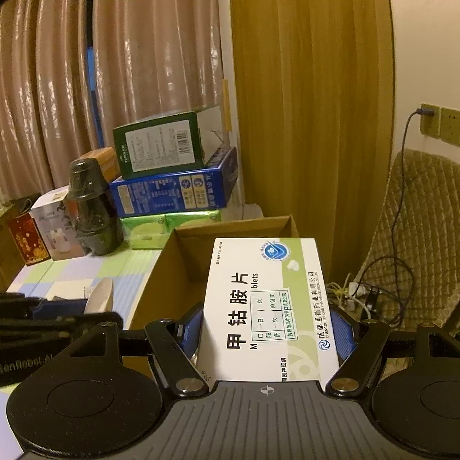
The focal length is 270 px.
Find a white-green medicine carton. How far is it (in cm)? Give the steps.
Position in the image: (268, 300)
Edges: (203, 312), (329, 313)
Size in the image = sqrt((329 - 203)**2 + (313 - 312)**2) = 126 px
Real size ~ 6.1 cm
Distance from the camera = focal length * real size / size in the image = 270 * 6.1 / 126 = 13.1 cm
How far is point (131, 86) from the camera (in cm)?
114.0
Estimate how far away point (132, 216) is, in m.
0.57
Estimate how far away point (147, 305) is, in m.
0.30
